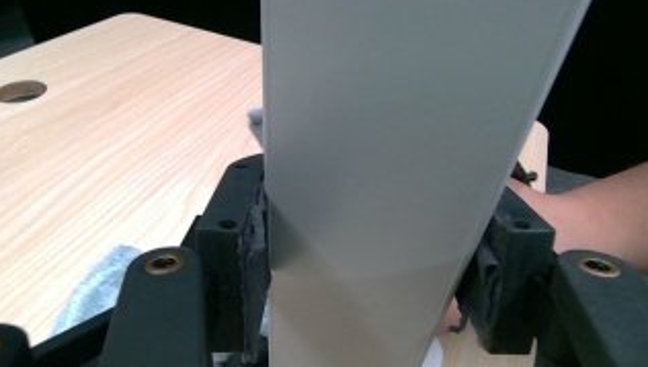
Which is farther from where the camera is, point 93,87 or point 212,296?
point 93,87

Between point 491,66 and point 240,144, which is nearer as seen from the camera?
point 491,66

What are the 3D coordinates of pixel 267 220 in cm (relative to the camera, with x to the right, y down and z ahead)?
(-1.1, 0.7, 8.9)

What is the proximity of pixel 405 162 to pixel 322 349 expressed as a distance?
0.066 metres

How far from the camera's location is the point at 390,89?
0.211 ft

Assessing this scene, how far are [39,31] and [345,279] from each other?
4.999 ft

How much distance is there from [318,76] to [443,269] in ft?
0.153

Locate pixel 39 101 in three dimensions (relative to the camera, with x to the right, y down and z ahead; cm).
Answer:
(-28.7, -8.3, 43.8)

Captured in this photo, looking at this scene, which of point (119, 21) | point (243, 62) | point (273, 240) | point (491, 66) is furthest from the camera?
point (119, 21)

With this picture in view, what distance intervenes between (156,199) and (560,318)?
32.2 cm

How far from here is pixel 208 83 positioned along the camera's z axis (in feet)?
1.648

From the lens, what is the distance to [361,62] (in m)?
0.062

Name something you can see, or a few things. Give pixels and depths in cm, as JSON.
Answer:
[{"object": "cloth", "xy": [93, 283], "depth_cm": 26.6}]

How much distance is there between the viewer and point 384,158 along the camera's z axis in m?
0.072

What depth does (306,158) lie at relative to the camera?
75mm

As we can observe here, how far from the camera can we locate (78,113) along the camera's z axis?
427 mm

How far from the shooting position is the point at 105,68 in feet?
1.656

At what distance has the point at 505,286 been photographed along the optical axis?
0.079 m
